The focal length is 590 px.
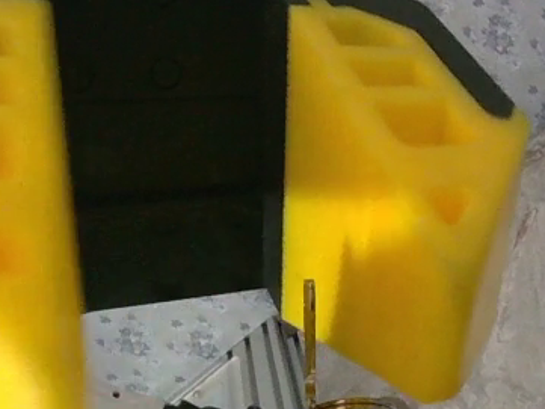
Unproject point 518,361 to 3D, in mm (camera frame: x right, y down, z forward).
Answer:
(190, 121, 440)

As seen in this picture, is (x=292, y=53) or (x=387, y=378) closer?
(x=387, y=378)

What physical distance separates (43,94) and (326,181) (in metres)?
0.039

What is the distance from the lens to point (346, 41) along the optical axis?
0.311 feet

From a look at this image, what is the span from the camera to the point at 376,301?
0.072m

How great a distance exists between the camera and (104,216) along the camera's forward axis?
120 mm

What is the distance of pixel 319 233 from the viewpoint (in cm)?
9.1

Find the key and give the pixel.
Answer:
(311, 347)

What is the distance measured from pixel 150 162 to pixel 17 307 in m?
0.074

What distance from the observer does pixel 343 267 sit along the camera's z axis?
8.2 centimetres

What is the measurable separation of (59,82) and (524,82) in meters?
0.691

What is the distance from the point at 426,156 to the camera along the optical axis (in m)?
0.069

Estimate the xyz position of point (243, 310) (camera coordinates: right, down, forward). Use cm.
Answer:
(-3.6, 13.6, 75.9)

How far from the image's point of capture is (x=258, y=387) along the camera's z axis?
2.178ft

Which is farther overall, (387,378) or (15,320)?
(387,378)

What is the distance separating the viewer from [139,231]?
12.3cm

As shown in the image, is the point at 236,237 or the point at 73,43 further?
the point at 236,237

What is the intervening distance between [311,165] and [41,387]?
56 mm
